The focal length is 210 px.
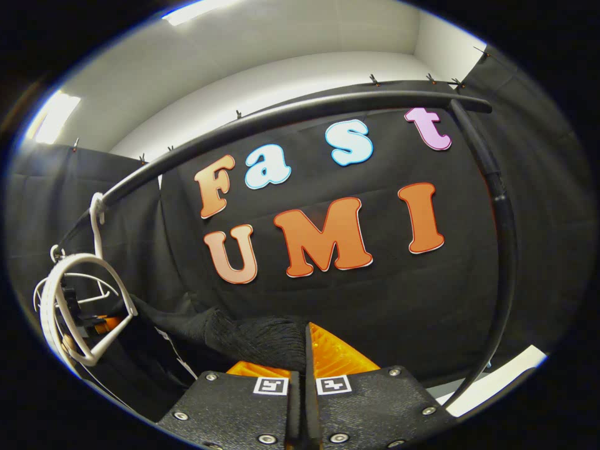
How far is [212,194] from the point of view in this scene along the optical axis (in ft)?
3.486

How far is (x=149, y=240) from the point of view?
1.020m

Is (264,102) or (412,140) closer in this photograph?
(412,140)

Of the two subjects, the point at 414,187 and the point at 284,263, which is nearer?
the point at 414,187

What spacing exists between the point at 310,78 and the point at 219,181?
1.308 m

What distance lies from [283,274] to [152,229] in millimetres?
944

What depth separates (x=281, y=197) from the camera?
92.3cm

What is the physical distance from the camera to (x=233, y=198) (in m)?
1.012

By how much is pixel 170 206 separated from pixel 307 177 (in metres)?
0.968

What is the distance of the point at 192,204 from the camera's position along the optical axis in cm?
111.9

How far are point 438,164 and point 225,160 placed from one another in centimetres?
110.9

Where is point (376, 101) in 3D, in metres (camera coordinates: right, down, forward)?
(0.061, -0.113, 0.123)

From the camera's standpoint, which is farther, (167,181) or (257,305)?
(167,181)

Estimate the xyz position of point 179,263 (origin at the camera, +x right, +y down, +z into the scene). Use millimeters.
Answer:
(-817, 291, 1157)

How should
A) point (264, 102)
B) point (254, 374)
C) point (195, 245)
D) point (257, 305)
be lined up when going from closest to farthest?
1. point (254, 374)
2. point (257, 305)
3. point (195, 245)
4. point (264, 102)

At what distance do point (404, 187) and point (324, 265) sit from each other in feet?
1.709

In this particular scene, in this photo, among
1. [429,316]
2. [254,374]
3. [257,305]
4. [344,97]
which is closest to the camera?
[254,374]

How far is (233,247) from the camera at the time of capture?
1.007 m

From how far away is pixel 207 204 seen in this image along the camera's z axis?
1074 millimetres

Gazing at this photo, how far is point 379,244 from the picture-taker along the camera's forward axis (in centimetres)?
79.2

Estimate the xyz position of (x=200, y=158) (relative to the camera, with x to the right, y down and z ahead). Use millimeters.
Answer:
(-643, -496, 1123)

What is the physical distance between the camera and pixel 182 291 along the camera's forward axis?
3.555 feet

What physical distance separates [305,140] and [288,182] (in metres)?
0.255
